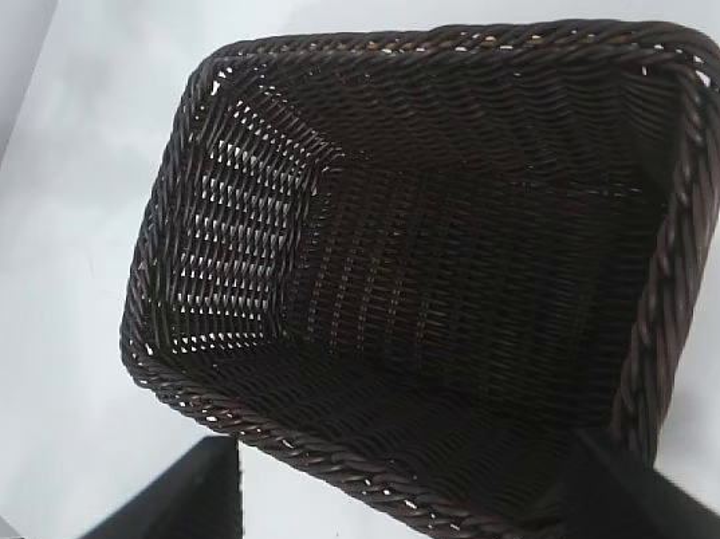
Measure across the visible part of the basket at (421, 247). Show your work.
Actual size ~ 18.9 cm
Edge pixels: (356, 497), (480, 27)
Size in the image = sqrt((480 - 356)**2 + (497 - 27)**2) = 486 px
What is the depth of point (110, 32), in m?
0.665
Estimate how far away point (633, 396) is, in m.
0.208
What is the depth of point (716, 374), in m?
0.291
